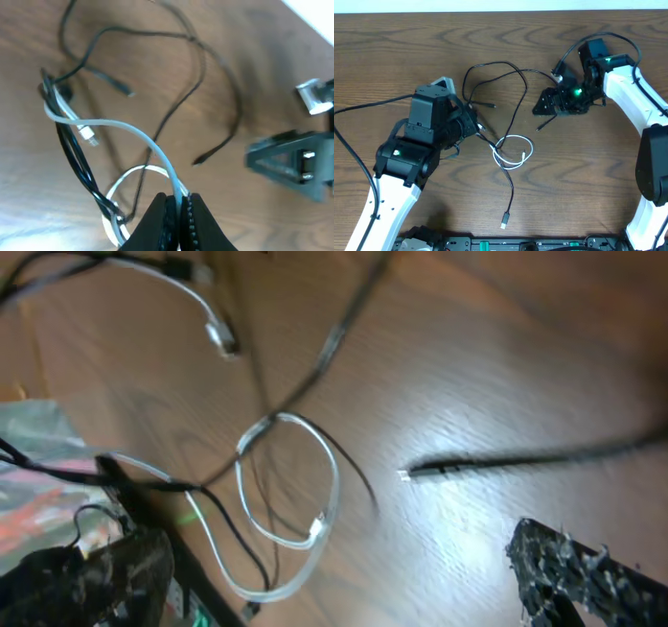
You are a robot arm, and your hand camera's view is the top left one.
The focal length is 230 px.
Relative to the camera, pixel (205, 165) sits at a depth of 0.37 m.
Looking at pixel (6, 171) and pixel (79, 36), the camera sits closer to pixel (6, 171).
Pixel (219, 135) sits 0.40 m from the camera.
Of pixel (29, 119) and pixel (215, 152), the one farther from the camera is pixel (215, 152).
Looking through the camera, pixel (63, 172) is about 0.27 m away.
